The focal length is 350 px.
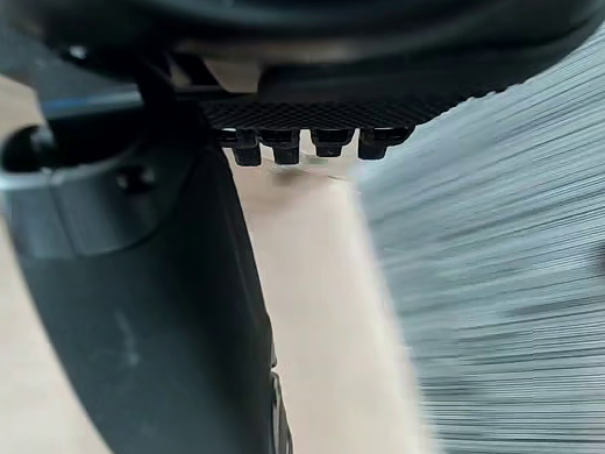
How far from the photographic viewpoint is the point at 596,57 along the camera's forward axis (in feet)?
1.61

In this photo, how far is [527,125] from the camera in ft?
1.79

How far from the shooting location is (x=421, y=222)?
25.83 inches

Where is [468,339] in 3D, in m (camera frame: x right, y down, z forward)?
(0.287, 0.195, 0.596)

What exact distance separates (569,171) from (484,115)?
159 millimetres

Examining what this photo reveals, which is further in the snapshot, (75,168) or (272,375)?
(272,375)

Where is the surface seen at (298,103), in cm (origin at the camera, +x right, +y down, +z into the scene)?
(-0.1, -2.3, 6.6)

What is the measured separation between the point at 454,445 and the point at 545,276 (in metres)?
0.34

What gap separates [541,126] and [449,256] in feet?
0.82

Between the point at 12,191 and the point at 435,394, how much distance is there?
2.365 feet

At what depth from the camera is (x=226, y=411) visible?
6.4 centimetres

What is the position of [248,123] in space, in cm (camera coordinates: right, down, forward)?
(-1.2, -2.3, 8.0)

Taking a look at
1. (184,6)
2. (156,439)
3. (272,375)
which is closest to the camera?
(184,6)

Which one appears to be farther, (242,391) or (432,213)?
(432,213)

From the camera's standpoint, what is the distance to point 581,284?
1.618ft

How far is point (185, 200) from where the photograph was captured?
51 mm

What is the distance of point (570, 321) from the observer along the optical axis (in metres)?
0.50

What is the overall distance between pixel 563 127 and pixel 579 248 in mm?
181

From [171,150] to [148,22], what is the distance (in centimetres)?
1.6

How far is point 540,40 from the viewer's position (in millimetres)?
52

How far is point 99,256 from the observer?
0.05m

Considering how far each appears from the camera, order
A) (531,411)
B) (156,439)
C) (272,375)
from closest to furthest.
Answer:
(156,439) < (272,375) < (531,411)

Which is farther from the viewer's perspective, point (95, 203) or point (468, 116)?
point (468, 116)
